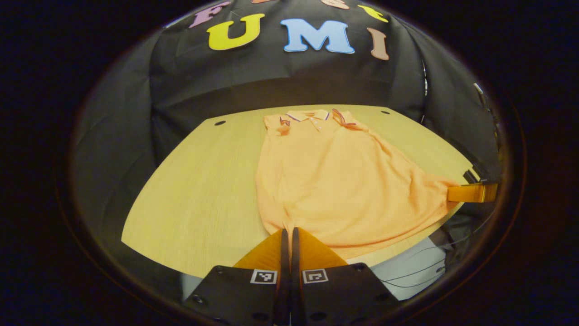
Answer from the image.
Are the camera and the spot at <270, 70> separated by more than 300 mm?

yes

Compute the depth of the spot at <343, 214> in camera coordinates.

195 mm

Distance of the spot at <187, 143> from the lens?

484 mm

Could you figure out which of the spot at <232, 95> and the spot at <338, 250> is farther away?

the spot at <232, 95>

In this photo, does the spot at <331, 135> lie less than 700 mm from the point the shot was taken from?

yes

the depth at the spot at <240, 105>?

739 mm

